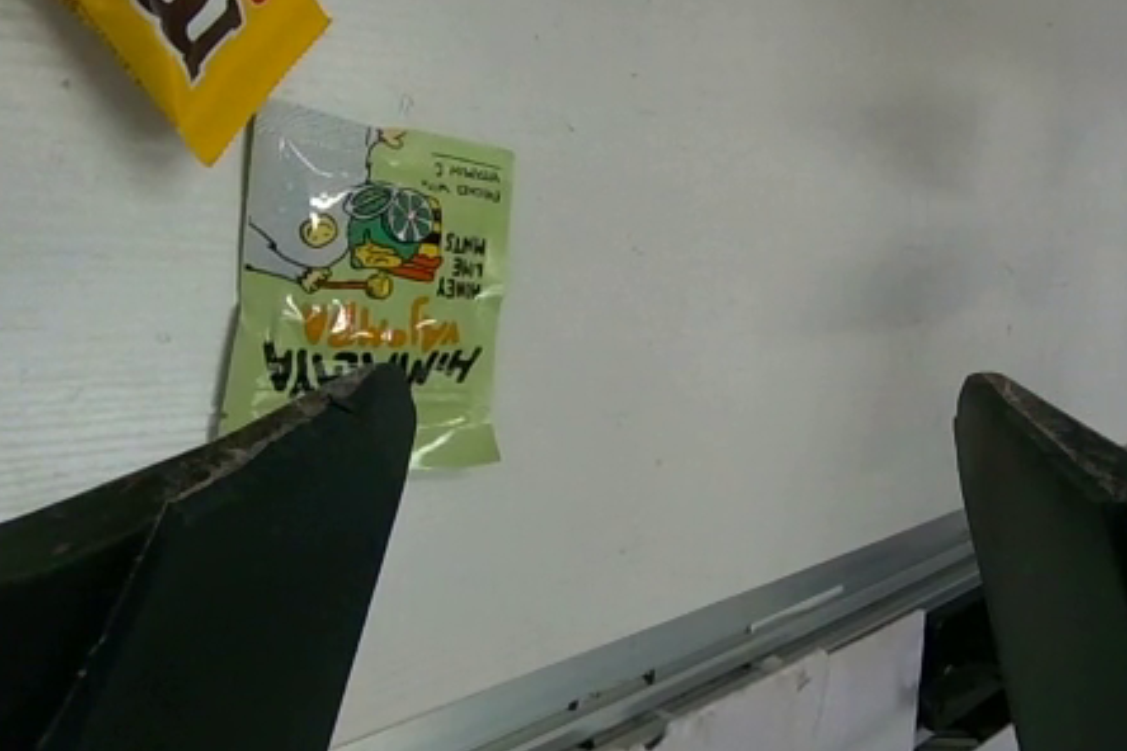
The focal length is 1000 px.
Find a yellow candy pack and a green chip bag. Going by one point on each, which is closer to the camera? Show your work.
Yellow candy pack: at (206, 13), depth ≈ 24.8 cm
Green chip bag: at (374, 232), depth ≈ 30.3 cm
Compare the depths: 24.8 < 30.3
Closer: yellow candy pack
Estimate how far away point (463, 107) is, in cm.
33.0
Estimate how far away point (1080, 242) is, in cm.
69.4
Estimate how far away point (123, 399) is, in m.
0.261
